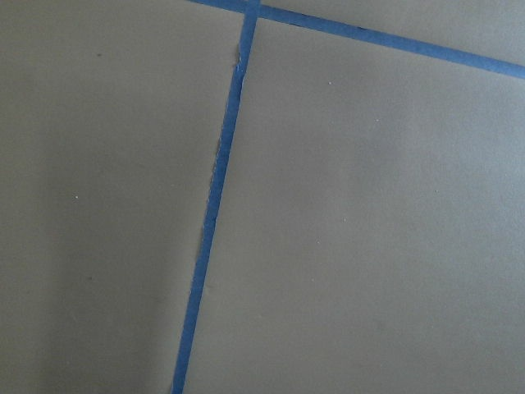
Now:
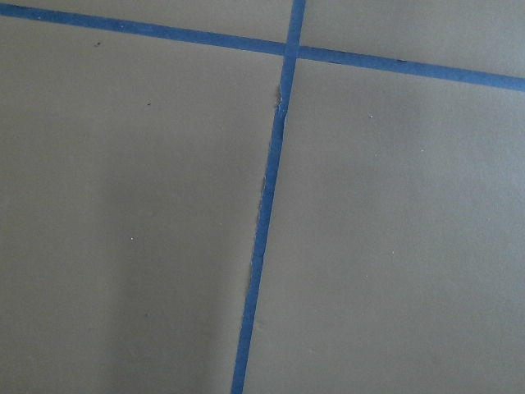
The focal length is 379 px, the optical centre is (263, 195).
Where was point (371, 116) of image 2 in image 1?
[329, 83]
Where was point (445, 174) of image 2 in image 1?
[398, 144]
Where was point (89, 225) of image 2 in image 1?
[30, 181]
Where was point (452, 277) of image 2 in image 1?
[400, 246]
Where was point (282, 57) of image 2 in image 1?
[243, 15]
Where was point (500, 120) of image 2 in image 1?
[453, 94]
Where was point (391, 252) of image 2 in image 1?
[343, 219]
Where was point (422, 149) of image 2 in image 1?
[377, 119]
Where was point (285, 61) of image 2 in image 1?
[245, 20]
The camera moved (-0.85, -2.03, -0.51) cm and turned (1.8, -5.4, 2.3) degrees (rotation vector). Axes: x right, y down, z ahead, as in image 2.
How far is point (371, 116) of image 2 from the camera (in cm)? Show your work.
Match in image 1: (329, 83)
Lens distortion: small
With the camera's turn undone = (329, 83) rotated by (-1.8, 5.4, -2.3) degrees = (361, 90)
Disparity in y = 90 - 116 = -26 px
Pixels from centre = 90 - 195 = -105 px
Depth = (focal length × move down - pixels from centre × move ahead) / disparity = (379 × (-2.03) - (-105) × (-0.51)) / (-26) = (-769.37 - 53.55) / (-26) = -822.92 / (-26) = 31.7 cm
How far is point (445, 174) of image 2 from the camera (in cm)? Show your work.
Match in image 1: (398, 144)
Lens distortion: small
With the camera's turn undone = (398, 144) rotated by (-1.8, 5.4, -2.3) degrees = (437, 148)
Disparity in y = 148 - 174 = -26 px
Pixels from centre = 148 - 195 = -47 px
Depth = (focal length × move down - pixels from centre × move ahead) / disparity = (379 × (-2.03) - (-47) × (-0.51)) / (-26) = (-769.37 - 23.97) / (-26) = -793.34 / (-26) = 30.5 cm
